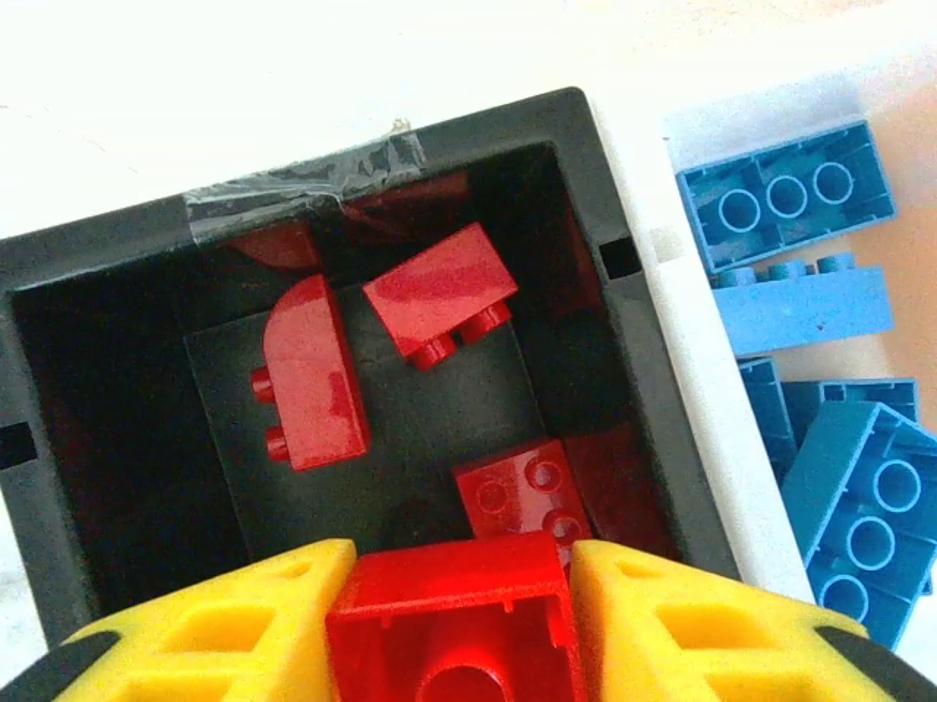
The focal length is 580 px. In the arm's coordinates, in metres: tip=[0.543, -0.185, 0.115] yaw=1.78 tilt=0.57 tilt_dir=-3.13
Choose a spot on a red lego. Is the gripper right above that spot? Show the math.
Red lego: at (463, 620)
Spot straight below the gripper: (465, 570)
Offset right in the picture ≈ -0.001 m
Offset up in the picture ≈ -0.004 m
Picture right, in the arm's axes = (cos(yaw), sin(yaw)) = (cos(1.78), sin(1.78)) = (-0.208, 0.978)
Picture up, in the arm's axes = (-sin(yaw), cos(yaw)) = (-0.978, -0.208)
Move = offset right · picture right + offset up · picture up = -0.001 · (-0.208, 0.978) + (-0.004) · (-0.978, -0.208) = (0.004, 0.000) m
Target = tip + move = (0.543, -0.185) + (0.004, 0.000) = (0.547, -0.185) m
Distance to move = √(0.004² + 0.000²) = 0.004 m
Lined up (within 0.02 m)? 0.004 < 0.02, so yes
